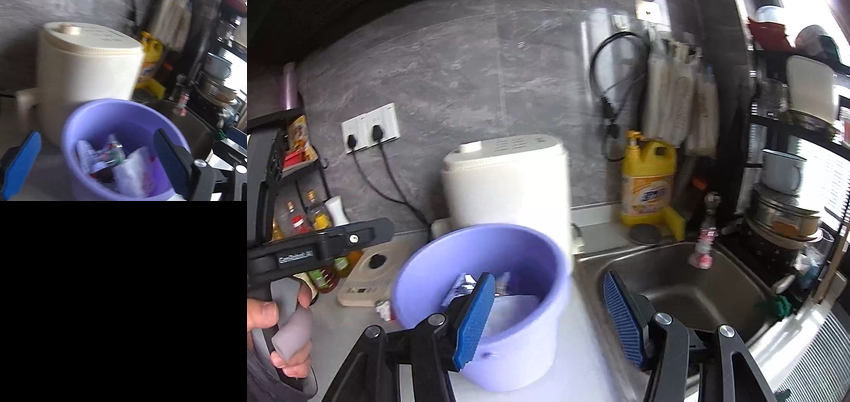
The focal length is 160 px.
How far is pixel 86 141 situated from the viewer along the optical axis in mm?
294

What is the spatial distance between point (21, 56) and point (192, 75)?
0.720 m

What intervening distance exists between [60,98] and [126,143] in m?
0.169

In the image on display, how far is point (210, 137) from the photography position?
22.96 inches

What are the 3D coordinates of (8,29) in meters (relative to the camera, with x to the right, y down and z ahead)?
(-0.268, -0.169, 0.284)

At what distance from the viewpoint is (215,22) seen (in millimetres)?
589

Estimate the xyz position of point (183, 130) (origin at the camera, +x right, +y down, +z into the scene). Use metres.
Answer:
(0.263, 0.128, 0.654)

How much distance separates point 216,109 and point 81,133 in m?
0.626

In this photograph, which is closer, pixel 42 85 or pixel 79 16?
pixel 42 85

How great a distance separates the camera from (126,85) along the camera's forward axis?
12.73 inches

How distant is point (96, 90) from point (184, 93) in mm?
417

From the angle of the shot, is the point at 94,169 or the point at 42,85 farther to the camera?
the point at 42,85

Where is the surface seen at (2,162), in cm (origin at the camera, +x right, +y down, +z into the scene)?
(-6.2, 3.5, 6.2)

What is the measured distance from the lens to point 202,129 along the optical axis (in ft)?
2.057

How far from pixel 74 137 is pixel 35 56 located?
0.948 ft

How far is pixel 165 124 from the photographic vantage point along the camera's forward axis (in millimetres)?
287

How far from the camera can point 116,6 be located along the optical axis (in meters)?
0.459

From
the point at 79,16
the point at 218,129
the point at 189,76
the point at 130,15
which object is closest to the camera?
the point at 79,16

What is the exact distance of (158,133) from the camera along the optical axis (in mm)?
112

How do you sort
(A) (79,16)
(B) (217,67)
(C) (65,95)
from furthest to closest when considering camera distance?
(B) (217,67)
(A) (79,16)
(C) (65,95)

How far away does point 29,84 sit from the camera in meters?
0.415

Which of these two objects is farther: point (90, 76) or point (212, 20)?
point (212, 20)

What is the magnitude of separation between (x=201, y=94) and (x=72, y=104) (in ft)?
1.947
